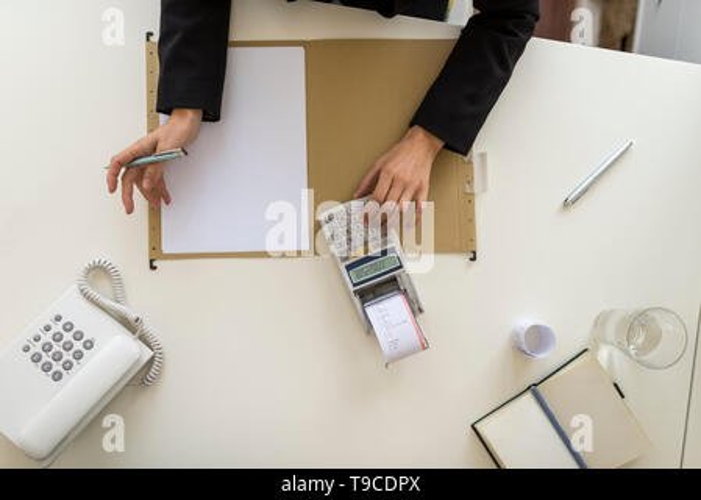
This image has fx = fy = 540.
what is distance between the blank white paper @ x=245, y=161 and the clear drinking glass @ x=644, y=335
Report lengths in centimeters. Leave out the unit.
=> 61.6
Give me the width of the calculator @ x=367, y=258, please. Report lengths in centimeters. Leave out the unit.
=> 8.9
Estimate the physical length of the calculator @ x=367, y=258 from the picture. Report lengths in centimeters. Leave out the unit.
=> 18.0
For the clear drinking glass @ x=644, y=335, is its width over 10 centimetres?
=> no
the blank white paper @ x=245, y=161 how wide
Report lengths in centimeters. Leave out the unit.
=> 22.0
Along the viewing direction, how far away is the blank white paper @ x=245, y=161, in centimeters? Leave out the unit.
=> 75.6
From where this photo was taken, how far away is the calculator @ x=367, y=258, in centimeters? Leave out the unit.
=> 72.5
